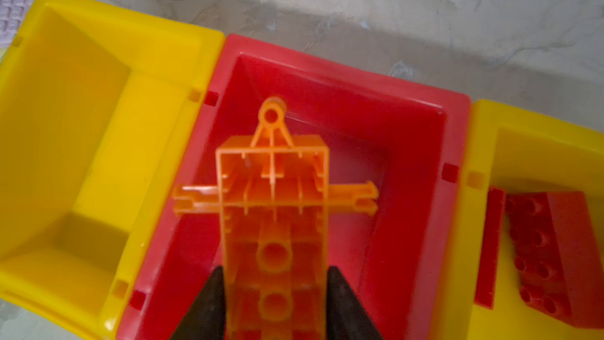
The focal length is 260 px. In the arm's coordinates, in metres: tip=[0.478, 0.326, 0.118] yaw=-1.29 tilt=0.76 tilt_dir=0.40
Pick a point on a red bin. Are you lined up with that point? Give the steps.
Red bin: at (412, 135)
Spot straight below the gripper: (273, 289)
Offset right in the image ≈ 0.073 m
Offset up in the image ≈ 0.065 m
Image right, in the arm's axes = (cos(yaw), sin(yaw)) = (cos(-1.29), sin(-1.29)) = (0.277, -0.961)
Image up, in the arm's axes = (-sin(yaw), cos(yaw)) = (0.961, 0.277)
Move = offset right · image right + offset up · image up = 0.073 · (0.277, -0.961) + 0.065 · (0.961, 0.277) = (0.083, -0.052) m
Goal = tip + move = (0.478, 0.326) + (0.083, -0.052) = (0.561, 0.274) m
Length of the move = √(0.083² + (-0.052)²) = 0.098 m
Lined up (within 0.02 m)? 0.098 ≥ 0.02, so no
